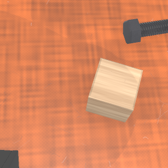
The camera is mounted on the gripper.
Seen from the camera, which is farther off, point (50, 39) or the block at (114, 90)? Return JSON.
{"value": "point (50, 39)"}
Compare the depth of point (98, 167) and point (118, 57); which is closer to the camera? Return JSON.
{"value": "point (98, 167)"}
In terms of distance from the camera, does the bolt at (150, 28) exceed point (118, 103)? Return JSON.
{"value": true}
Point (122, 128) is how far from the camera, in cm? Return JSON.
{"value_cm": 20.4}
